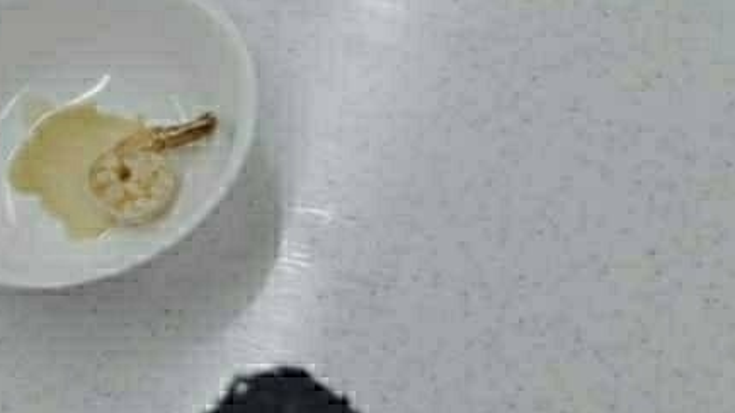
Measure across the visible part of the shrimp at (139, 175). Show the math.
True size ~ 5.1 cm
Opposite edges: (106, 209), (198, 117)
Apparent size = sqrt((198 - 106)**2 + (209 - 117)**2) = 130 px
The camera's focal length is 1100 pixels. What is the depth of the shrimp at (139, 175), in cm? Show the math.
Distance from the camera = focal length * true size / apparent size = 1100 * 5.1 / 130 = 43.2 cm
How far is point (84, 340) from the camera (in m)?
0.418
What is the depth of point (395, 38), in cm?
45.4
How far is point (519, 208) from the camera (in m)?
0.420
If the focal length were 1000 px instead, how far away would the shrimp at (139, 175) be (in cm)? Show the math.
Distance from the camera = focal length * true size / apparent size = 1000 * 5.1 / 130 = 39.2 cm
